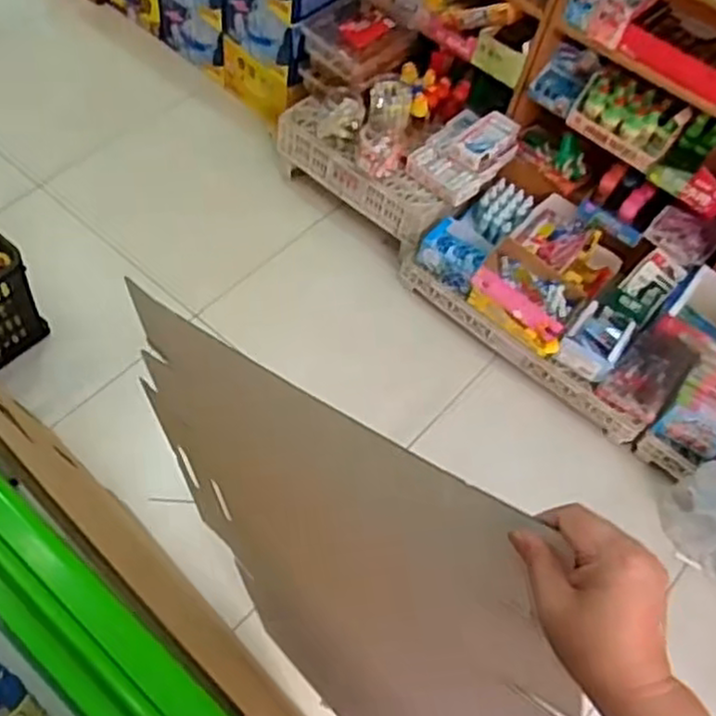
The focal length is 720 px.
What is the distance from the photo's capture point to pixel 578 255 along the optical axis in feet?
5.840

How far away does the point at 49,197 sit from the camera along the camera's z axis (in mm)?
1829

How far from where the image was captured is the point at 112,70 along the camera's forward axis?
2.107m

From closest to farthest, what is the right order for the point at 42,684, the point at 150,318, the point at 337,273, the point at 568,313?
the point at 42,684, the point at 150,318, the point at 568,313, the point at 337,273

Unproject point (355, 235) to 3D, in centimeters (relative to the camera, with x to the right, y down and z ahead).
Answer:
(-1.7, -31.9, 195.6)

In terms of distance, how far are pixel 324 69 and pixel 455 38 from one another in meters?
0.316

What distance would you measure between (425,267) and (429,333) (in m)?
0.183

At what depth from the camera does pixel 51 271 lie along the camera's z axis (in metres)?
1.634

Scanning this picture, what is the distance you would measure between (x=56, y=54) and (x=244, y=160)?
73.9 centimetres

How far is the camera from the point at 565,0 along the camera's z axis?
5.163ft

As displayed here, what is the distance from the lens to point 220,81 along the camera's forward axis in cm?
214.8

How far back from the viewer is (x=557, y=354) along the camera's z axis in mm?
1654

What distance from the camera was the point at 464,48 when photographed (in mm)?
1772

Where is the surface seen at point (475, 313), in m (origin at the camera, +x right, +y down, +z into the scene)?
(0.266, -0.096, 1.736)

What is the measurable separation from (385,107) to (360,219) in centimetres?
28.3

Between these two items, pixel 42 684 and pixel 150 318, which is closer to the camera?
pixel 42 684

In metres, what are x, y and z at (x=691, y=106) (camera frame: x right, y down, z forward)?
(0.652, -0.492, 1.537)

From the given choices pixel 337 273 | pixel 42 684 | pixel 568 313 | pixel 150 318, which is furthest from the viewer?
pixel 337 273

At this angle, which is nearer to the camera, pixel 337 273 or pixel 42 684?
pixel 42 684

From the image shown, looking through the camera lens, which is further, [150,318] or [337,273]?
[337,273]

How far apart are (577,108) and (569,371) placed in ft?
1.907

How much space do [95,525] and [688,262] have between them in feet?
4.554

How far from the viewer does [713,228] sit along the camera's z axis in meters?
1.683
